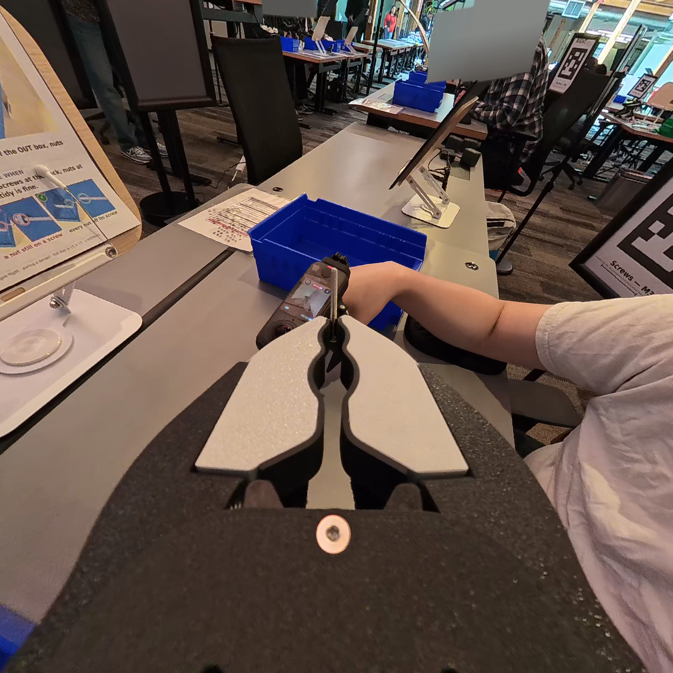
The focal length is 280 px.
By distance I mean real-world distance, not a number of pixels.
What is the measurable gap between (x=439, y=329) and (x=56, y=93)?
536 millimetres

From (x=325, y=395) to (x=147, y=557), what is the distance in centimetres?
36.9

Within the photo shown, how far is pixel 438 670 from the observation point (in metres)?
0.037

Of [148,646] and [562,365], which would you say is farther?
[562,365]

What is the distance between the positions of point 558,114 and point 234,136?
304.0 cm

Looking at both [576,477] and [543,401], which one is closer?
[576,477]

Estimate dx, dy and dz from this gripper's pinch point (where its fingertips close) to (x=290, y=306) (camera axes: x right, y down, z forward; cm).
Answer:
(-4.3, -2.0, 12.3)

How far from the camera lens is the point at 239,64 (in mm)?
996

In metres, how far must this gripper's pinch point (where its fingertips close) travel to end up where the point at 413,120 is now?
1.916

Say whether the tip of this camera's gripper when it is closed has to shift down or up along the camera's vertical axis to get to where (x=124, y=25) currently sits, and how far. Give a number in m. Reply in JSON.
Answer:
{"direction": "up", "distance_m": 0.662}

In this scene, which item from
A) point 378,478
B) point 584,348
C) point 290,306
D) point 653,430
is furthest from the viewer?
point 584,348

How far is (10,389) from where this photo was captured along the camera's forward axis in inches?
13.60

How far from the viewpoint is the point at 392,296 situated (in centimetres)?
38.2

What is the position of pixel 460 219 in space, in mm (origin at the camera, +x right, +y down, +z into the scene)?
(423, -399, 967)

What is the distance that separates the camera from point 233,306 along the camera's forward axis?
50.1 cm

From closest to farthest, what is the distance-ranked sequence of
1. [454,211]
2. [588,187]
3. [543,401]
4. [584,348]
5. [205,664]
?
[205,664] < [584,348] < [543,401] < [454,211] < [588,187]

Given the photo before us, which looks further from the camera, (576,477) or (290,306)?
(576,477)

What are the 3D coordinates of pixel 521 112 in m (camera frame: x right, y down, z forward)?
(1.046, -1.264, 1.595)

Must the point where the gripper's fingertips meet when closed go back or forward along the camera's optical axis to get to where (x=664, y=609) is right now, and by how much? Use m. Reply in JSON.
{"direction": "forward", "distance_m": 0.113}

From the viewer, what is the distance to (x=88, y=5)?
1706 mm

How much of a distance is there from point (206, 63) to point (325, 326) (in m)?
1.046

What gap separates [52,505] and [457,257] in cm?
84.3

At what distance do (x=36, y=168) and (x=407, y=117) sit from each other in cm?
180.5

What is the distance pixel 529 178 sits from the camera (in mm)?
1971

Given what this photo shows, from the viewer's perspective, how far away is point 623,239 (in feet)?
2.085

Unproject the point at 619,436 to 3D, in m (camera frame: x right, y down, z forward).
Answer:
(0.332, 0.118, 0.332)

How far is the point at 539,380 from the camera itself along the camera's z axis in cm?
145.0
